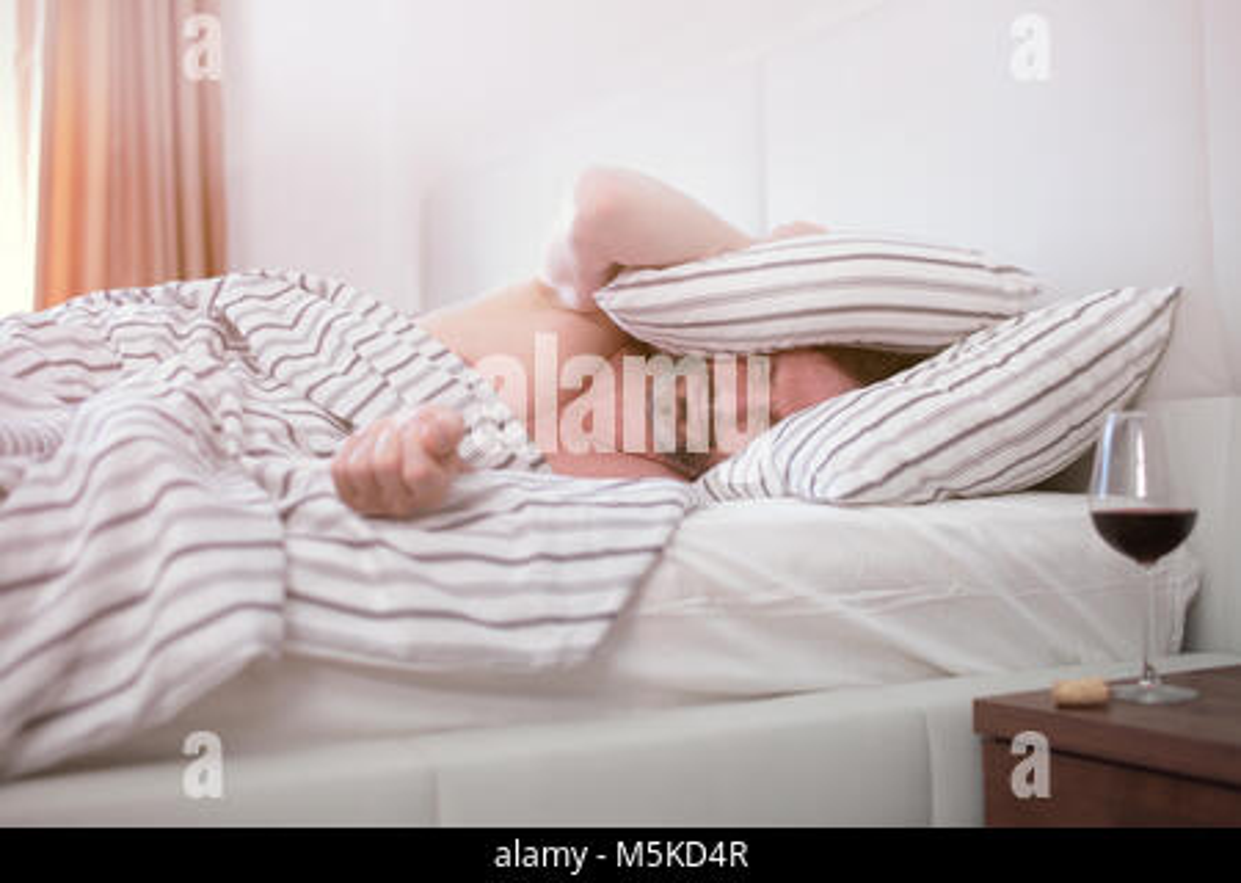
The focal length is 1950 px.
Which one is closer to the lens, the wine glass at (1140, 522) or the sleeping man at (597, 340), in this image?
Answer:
The wine glass is the nearer one.
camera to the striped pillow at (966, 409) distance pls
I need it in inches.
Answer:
The depth is 71.6 in.
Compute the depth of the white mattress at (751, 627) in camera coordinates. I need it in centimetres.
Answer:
That's 162.4 cm.
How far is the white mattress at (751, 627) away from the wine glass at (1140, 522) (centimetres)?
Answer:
My estimate is 32.5 cm.
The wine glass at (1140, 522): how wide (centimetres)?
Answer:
It measures about 7.9 cm.
